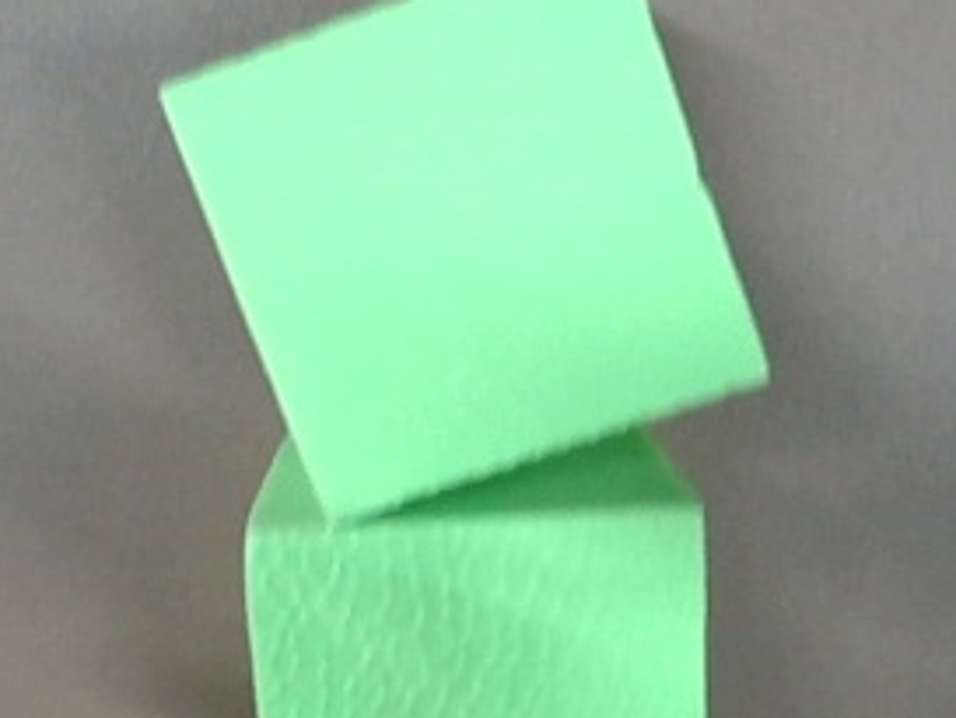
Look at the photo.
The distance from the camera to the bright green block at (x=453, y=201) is 168mm.
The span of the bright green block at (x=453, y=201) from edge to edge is 59mm.
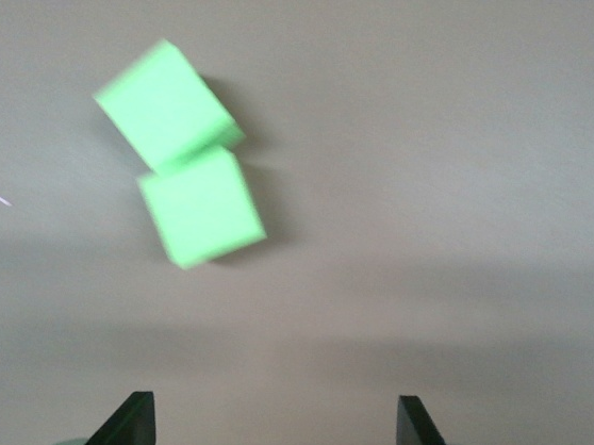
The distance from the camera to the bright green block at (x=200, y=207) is 274mm.
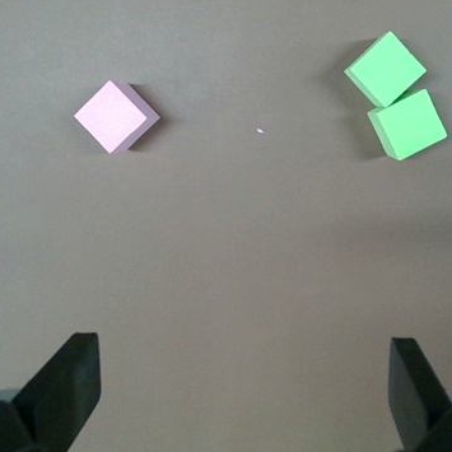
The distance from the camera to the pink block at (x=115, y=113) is 545mm.
